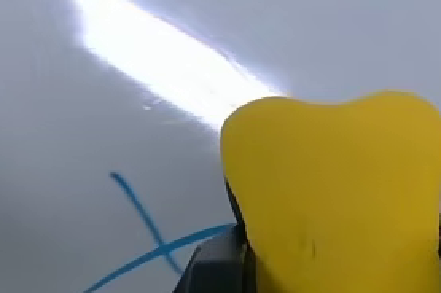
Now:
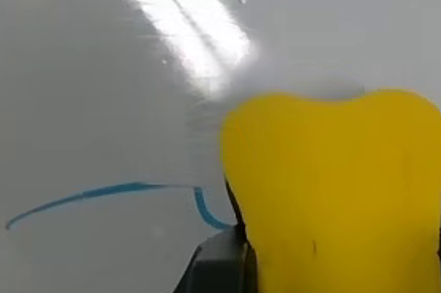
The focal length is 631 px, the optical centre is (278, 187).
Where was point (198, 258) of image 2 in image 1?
on the gripper
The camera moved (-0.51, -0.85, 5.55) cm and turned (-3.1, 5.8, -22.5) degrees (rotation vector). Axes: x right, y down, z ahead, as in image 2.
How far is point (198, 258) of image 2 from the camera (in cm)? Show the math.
In image 1: it moves with the camera, so can't triangulate
Estimated depth ≈ 8.4 cm
